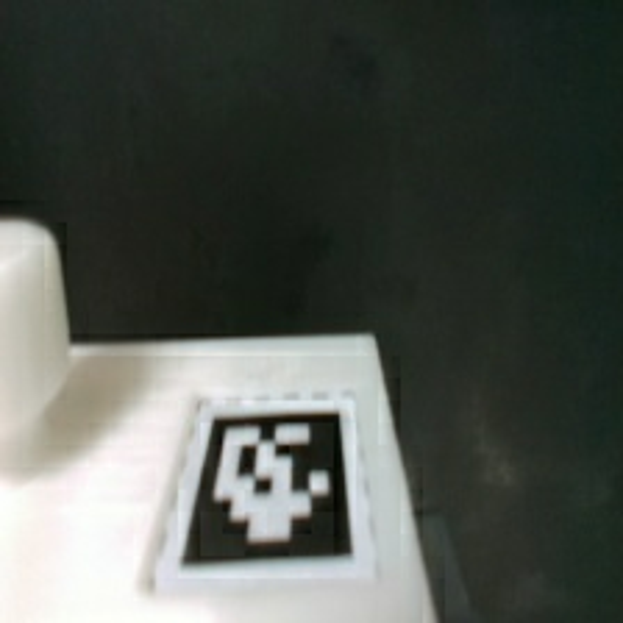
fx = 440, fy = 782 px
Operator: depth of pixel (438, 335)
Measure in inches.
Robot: Around 5.3in.
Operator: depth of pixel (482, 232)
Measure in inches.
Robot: Around 5.1in.
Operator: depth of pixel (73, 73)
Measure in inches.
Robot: Around 5.0in.
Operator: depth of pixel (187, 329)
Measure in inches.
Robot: Around 5.5in.
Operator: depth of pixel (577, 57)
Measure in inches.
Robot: Around 4.7in.
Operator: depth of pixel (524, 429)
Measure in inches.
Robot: Around 5.5in.
